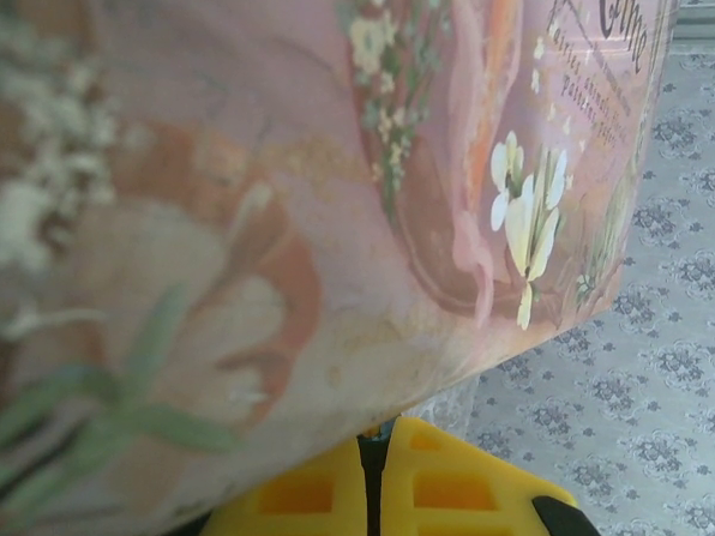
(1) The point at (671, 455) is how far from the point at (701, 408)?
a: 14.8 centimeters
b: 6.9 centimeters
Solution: b
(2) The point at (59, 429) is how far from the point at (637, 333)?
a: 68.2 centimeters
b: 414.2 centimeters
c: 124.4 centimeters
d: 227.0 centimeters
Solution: a
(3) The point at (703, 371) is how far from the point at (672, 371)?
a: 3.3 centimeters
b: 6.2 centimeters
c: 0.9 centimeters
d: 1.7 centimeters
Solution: a
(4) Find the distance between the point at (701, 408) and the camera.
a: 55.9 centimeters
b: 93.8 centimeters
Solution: a
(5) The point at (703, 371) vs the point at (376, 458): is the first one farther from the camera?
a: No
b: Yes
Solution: b
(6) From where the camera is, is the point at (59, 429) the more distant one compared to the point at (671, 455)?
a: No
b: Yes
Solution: a
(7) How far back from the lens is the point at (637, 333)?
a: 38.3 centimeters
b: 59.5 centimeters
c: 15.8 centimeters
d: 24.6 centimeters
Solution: b
